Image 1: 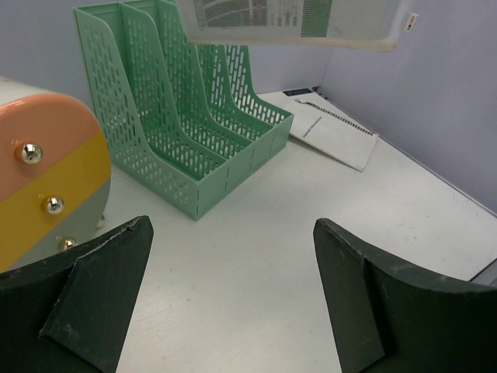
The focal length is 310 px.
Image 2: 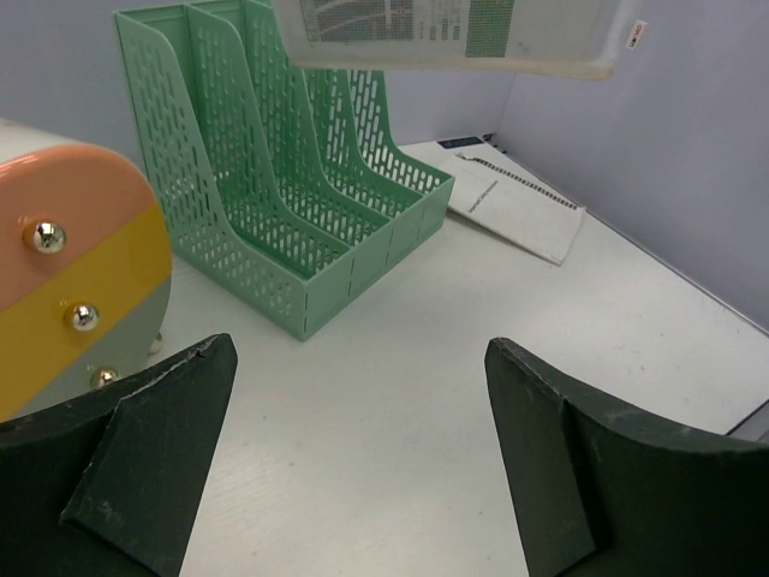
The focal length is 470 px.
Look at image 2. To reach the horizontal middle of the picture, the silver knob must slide right.
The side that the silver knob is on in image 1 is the left.
